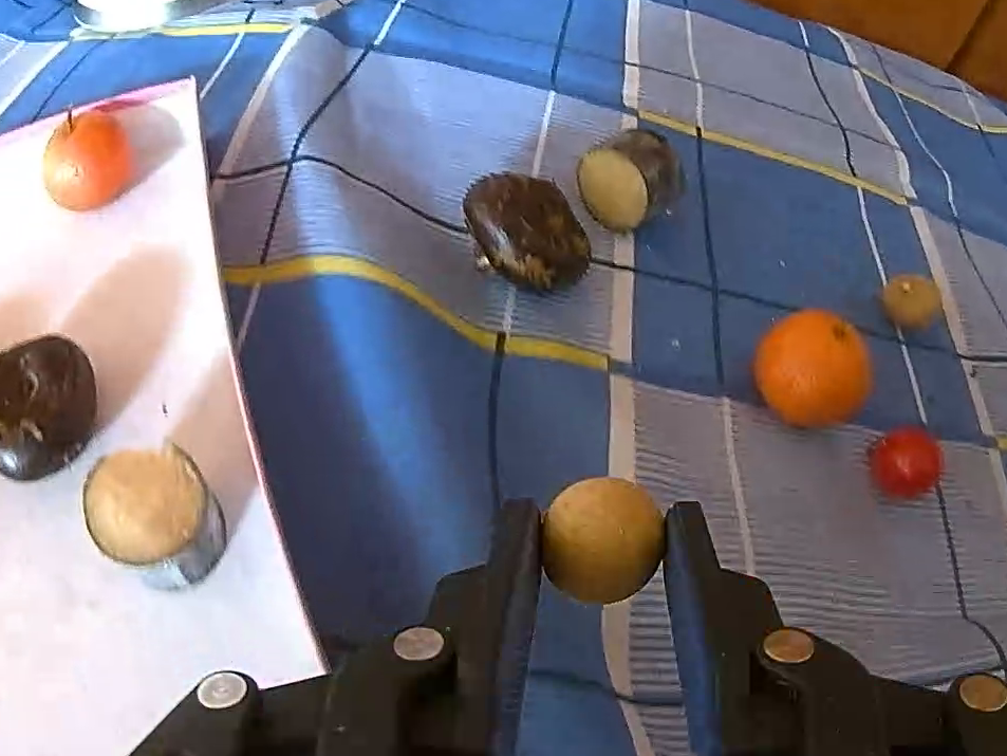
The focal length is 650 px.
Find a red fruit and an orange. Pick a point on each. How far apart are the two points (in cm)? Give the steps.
Red fruit: at (906, 463), depth ≈ 21.1 cm
Orange: at (812, 358), depth ≈ 20.9 cm
Difference in the image plane ≈ 5.3 cm
Depth difference = 21.1 - 20.9 = 0.2 cm
Distance = √(difference in the image plane² + depth difference²) = √(5.3² + 0.2²) = 5.3 cm
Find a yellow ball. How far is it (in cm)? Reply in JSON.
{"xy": [600, 539], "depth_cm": 11.2}
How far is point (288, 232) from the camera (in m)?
0.199
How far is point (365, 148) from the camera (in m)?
0.239
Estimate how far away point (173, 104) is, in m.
0.209
